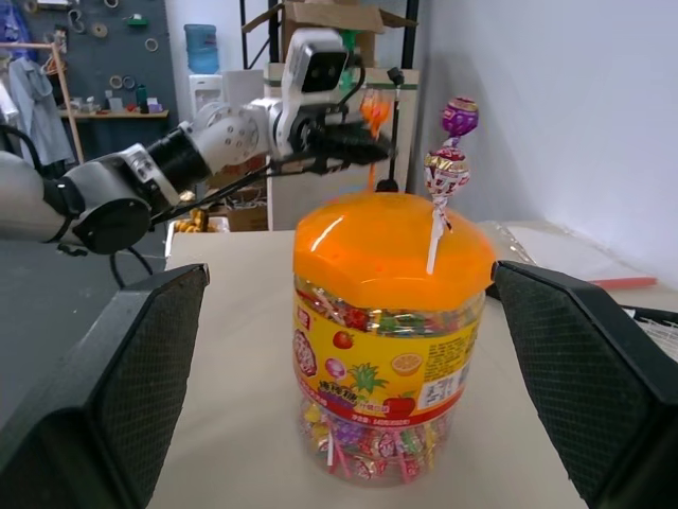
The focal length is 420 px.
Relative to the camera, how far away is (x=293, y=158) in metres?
0.381

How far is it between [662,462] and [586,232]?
92.3 centimetres

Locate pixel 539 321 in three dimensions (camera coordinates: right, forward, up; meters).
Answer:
(0.041, 0.083, -0.014)

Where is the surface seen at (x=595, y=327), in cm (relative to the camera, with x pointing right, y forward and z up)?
(4.3, 6.7, -1.2)

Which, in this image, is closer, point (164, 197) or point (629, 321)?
point (629, 321)

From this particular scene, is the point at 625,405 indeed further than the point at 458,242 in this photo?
No

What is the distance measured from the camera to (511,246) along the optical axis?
766 millimetres

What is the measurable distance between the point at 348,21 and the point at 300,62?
769 mm

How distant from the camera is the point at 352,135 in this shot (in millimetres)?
369

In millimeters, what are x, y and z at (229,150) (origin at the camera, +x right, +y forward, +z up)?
(-97, 396, 97)

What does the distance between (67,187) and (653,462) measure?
0.383m

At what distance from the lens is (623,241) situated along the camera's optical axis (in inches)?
30.24

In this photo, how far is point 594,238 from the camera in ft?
2.709

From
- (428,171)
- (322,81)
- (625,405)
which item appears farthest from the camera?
(322,81)

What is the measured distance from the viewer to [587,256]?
74.3 cm

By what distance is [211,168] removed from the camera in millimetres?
394

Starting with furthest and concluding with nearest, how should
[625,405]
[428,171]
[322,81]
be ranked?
[322,81], [428,171], [625,405]

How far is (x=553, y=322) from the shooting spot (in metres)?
0.078

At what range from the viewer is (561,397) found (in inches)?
2.92

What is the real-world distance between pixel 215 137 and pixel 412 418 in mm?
292

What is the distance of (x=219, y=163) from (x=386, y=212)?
7.40 inches

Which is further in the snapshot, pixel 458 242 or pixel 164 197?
pixel 164 197

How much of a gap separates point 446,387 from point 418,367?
3.7cm
